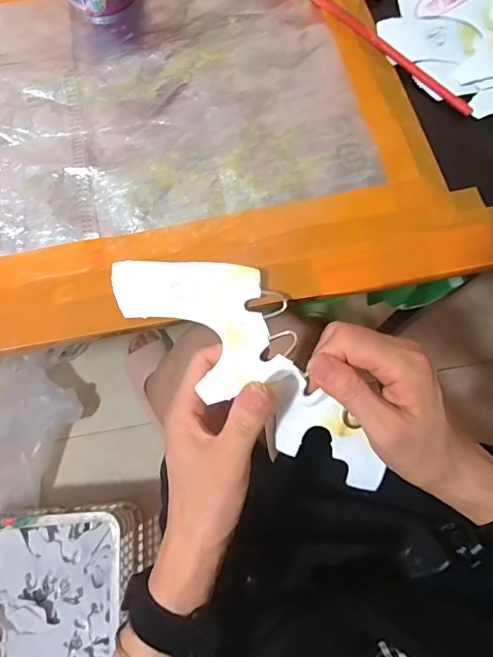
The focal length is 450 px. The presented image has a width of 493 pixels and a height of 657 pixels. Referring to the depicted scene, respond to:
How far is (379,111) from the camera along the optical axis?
1.140 feet

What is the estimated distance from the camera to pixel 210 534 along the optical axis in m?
0.263

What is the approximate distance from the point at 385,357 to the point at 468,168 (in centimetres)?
18.1

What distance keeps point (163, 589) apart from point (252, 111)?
33.1 centimetres

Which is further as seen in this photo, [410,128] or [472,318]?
[472,318]

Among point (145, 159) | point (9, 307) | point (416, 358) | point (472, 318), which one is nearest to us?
point (416, 358)

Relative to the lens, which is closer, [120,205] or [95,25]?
[120,205]

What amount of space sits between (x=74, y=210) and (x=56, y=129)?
7.4cm

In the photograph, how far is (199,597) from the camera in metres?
0.273

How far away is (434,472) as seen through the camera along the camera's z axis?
27.1 centimetres

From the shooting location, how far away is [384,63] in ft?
1.177

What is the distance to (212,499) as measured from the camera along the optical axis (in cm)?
25.9

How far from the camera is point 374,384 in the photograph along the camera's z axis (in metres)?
0.276

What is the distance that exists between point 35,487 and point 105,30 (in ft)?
2.721

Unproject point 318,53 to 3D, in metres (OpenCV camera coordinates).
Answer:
(0.059, -0.227, 0.356)

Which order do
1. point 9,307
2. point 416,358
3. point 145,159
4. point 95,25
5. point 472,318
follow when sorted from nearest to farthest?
1. point 416,358
2. point 9,307
3. point 145,159
4. point 95,25
5. point 472,318

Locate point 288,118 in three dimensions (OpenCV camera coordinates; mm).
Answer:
(33, -165, 340)

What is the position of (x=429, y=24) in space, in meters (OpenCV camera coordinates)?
(0.150, -0.250, 0.356)

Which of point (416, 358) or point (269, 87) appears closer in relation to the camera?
point (416, 358)

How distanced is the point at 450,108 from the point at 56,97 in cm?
31.2

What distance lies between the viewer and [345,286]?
1.017ft

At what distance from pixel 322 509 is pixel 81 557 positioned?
625mm

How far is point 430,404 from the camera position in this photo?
265 millimetres
